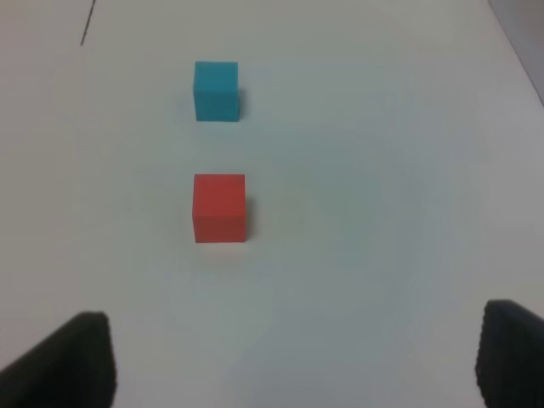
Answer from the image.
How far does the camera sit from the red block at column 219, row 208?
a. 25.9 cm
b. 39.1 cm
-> b
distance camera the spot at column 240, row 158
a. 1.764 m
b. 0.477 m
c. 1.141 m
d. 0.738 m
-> b
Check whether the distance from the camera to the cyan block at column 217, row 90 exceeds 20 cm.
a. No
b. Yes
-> b
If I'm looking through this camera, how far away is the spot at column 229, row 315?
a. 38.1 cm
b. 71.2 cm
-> a
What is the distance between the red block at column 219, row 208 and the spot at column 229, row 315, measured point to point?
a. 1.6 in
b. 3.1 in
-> b
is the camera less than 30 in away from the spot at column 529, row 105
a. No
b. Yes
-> b
